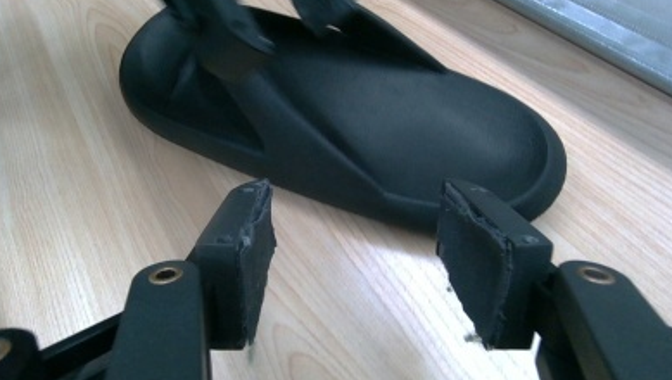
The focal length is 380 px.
closest to cam between the black slipper located at 393,111 and pixel 116,145? Answer in a sentence. Answer: The black slipper located at 393,111 is nearer the lens.
Say the depth of pixel 201,126. Tell me briefly. Answer: Roughly 0.206 metres.
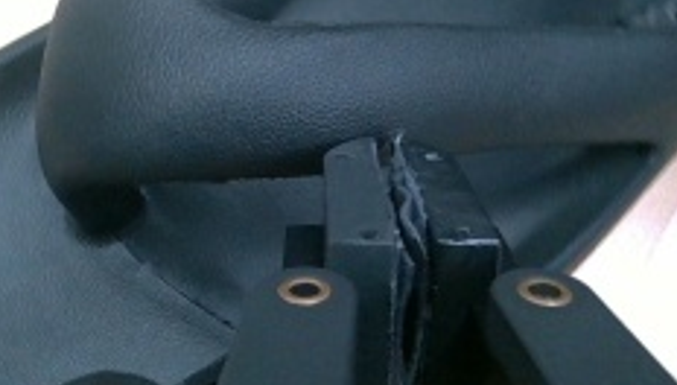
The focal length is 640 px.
closest to cam between pixel 77,144 and pixel 526,4? Answer in a sentence. Answer: Pixel 77,144 is nearer the lens.
Say the depth of the thick strap located at 360,77. Tell me briefly. Answer: Roughly 0.099 metres.
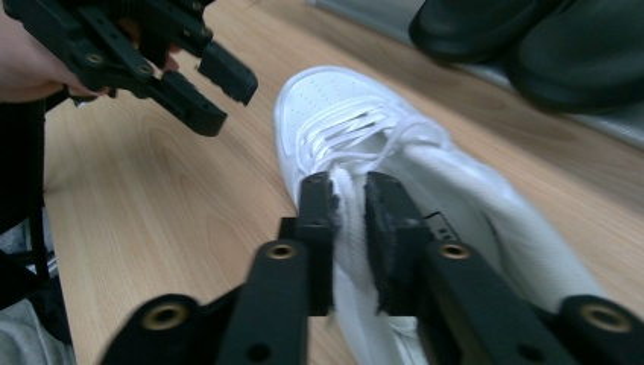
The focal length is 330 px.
closest to cam between pixel 128,221 and the sneaker located at 350,221? Answer in a sentence. Answer: The sneaker located at 350,221 is nearer the lens.
Say the depth of pixel 222,206. Tell me briefly. Answer: Roughly 0.266 metres.
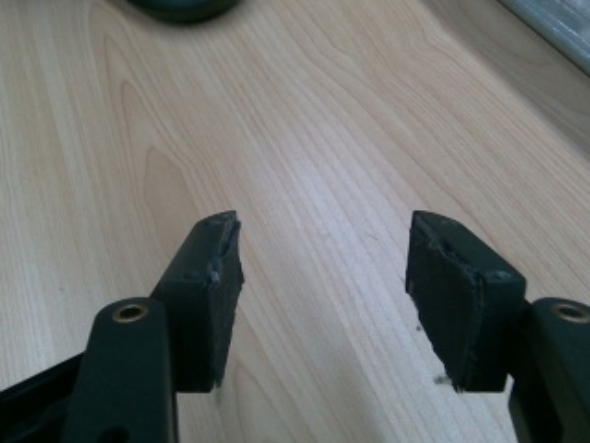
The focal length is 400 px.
closest to cam between the tabletop located at 41,185 and pixel 469,342? Answer in a sentence. Answer: Pixel 469,342 is nearer the lens.
Say the depth of pixel 565,170. Tell me briefly. Answer: Roughly 0.198 metres.
